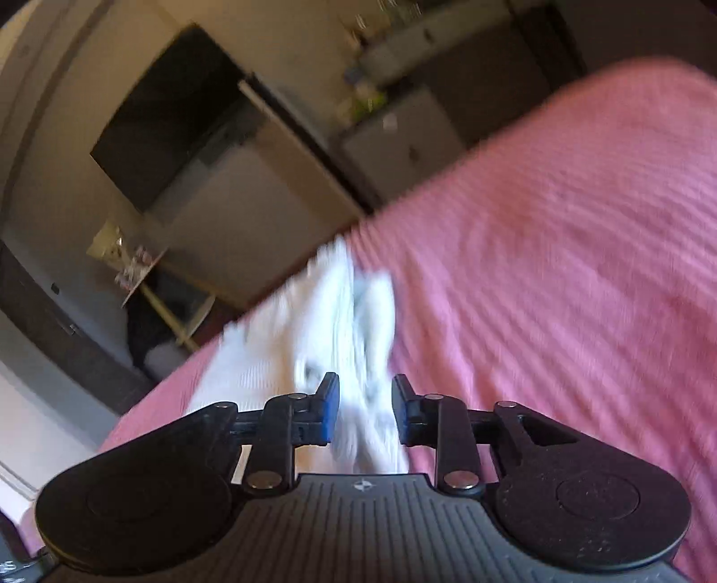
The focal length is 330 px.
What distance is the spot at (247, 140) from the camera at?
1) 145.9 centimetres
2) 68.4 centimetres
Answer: 1) 145.9 centimetres
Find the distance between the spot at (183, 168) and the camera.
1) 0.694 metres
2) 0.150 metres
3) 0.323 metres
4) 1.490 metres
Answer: 4) 1.490 metres
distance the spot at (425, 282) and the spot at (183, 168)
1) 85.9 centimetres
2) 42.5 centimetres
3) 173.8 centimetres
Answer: 3) 173.8 centimetres
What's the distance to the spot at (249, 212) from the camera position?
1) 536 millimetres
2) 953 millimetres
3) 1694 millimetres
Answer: 3) 1694 millimetres
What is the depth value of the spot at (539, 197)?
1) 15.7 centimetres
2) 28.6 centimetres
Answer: 2) 28.6 centimetres
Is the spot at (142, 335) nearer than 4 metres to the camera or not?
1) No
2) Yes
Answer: 2) Yes
